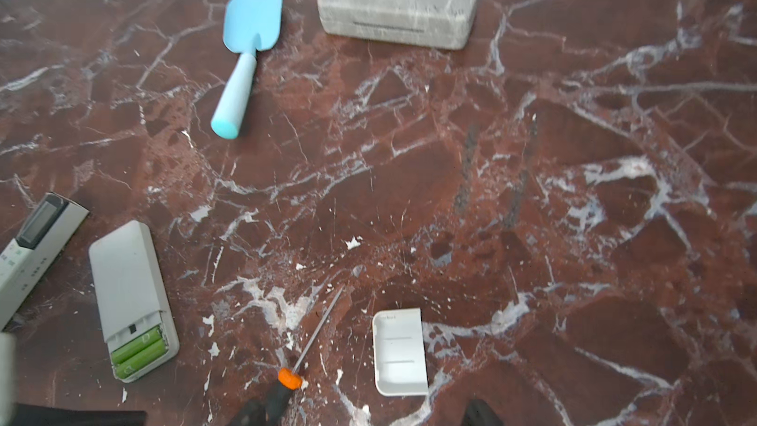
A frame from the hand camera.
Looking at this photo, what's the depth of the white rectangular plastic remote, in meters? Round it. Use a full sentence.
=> Seen from the camera, the white rectangular plastic remote lies at a depth of 0.28 meters.
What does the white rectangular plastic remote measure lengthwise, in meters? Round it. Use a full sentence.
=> The estimated length of the white rectangular plastic remote is 0.13 meters.
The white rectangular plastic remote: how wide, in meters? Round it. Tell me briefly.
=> The white rectangular plastic remote measures 0.06 meters across.
